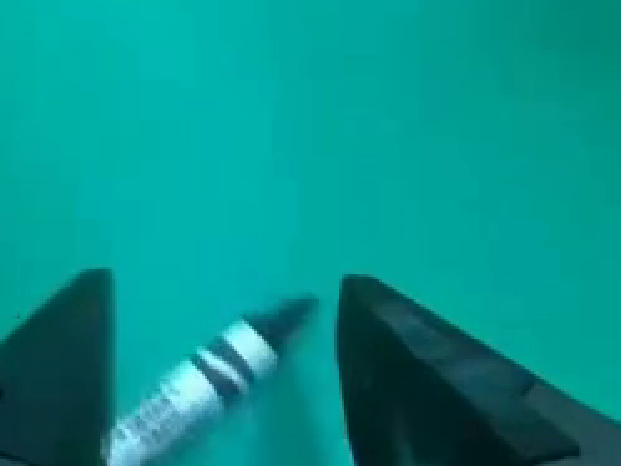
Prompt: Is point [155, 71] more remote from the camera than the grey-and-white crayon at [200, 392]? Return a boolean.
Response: true

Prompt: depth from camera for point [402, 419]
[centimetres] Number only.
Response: 8.5

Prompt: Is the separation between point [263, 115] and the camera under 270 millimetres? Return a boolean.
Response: true

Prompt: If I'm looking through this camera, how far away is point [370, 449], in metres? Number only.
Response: 0.094

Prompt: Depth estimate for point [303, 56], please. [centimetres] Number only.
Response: 16.2

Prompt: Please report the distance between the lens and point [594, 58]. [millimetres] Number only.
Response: 175

